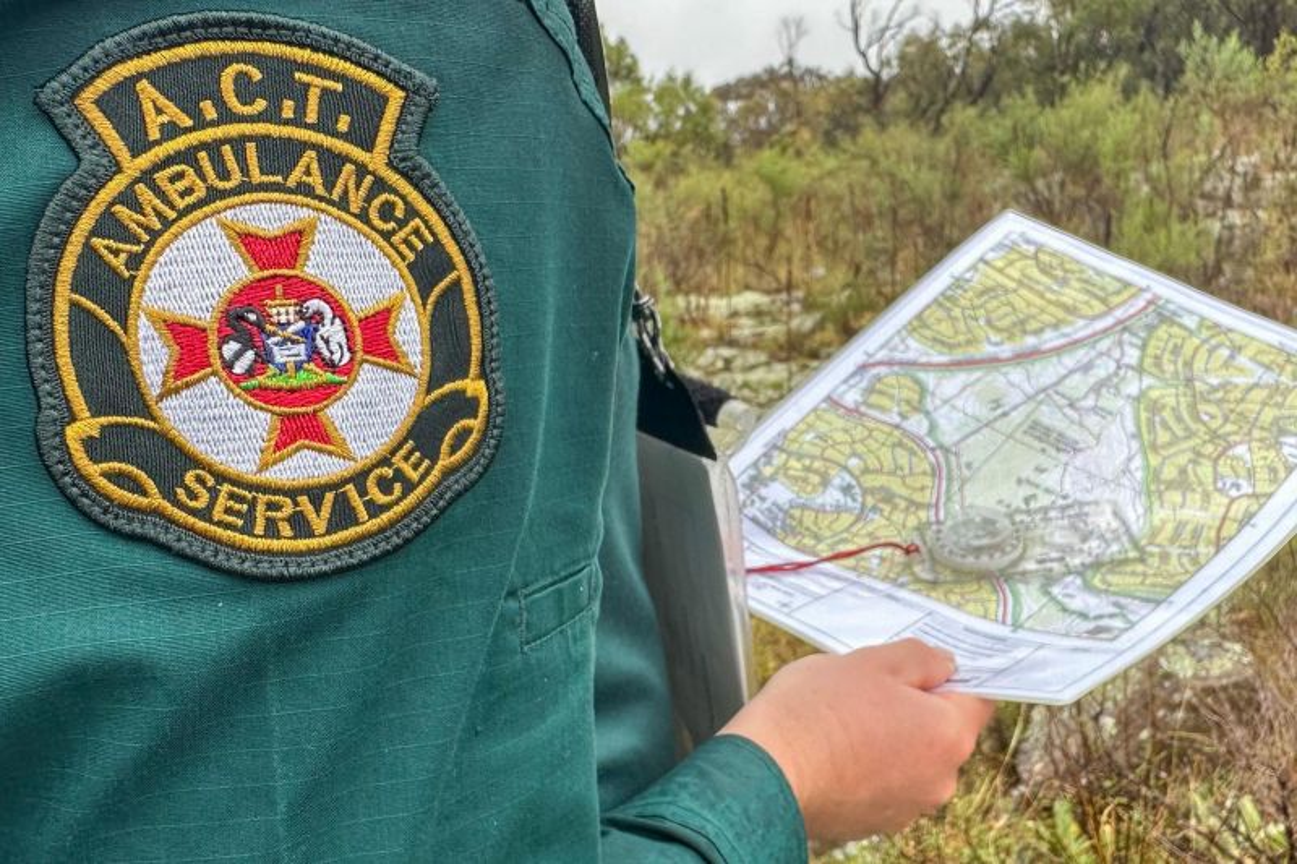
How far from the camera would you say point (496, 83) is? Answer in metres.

around 0.394 m

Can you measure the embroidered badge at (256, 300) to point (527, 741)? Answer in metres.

around 0.103 m

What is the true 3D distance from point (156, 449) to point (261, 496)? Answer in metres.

around 0.020 m

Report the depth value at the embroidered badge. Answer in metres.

around 0.366 m

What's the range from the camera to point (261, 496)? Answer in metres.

around 0.370 m

